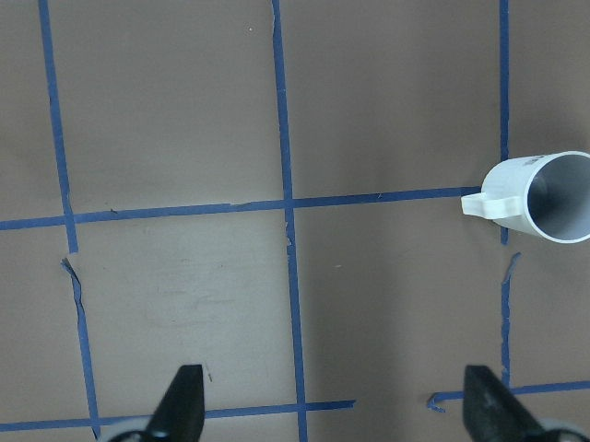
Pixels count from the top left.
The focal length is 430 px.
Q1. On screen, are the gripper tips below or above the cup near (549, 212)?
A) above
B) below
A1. B

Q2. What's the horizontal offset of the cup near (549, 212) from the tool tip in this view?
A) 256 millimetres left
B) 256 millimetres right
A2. B

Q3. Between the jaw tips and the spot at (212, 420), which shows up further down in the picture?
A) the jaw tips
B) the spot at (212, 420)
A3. B

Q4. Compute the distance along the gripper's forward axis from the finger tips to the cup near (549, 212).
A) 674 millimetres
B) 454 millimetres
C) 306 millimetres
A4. C

